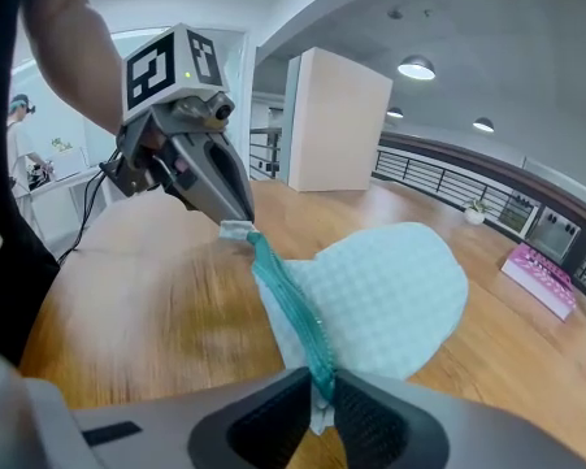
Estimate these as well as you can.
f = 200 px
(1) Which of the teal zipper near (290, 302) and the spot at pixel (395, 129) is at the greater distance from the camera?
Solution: spot at pixel (395, 129)
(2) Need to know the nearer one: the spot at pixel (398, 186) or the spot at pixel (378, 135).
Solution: spot at pixel (378, 135)
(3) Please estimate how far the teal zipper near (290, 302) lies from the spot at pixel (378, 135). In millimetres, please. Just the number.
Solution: 539
